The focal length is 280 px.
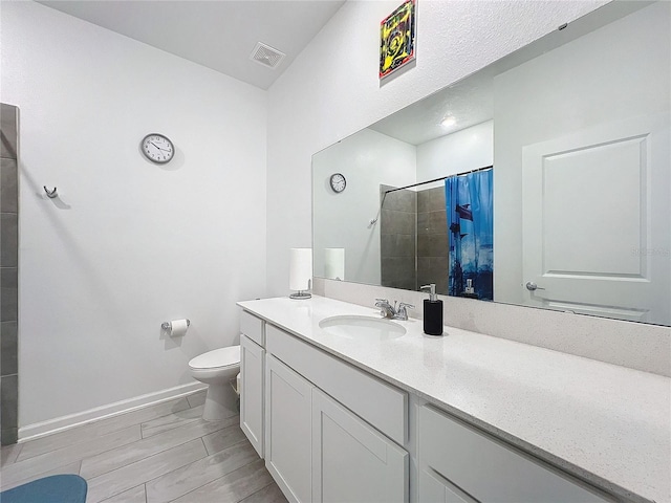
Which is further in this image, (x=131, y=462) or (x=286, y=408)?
(x=131, y=462)

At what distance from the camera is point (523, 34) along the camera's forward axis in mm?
981

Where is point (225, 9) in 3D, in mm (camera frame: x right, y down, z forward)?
(-705, -1555, 1779)

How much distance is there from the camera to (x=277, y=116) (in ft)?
8.31

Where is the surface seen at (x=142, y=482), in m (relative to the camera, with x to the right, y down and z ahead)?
(-0.98, 1.18, 1.41)

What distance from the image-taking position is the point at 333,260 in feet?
6.20

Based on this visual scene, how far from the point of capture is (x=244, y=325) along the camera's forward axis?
5.46ft

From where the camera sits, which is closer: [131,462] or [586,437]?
[586,437]

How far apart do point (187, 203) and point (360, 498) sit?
2265 mm

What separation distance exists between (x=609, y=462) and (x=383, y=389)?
1.47ft

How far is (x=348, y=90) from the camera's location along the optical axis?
1.75m

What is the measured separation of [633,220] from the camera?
769 millimetres

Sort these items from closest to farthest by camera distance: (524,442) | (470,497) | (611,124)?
(524,442) → (470,497) → (611,124)

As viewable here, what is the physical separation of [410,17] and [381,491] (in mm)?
1902

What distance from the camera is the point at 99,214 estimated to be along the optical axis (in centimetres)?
196

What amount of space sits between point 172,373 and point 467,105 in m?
2.69

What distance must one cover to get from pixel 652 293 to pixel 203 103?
2918 mm

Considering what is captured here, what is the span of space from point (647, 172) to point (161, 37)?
9.31 feet

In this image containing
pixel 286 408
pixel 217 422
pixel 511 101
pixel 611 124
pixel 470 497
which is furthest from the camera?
pixel 217 422

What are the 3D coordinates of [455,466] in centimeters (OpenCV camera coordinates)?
(26, 47, 60)

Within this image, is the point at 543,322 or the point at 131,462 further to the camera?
the point at 131,462

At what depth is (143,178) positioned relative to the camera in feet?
6.93

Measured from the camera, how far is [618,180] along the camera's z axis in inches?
31.4
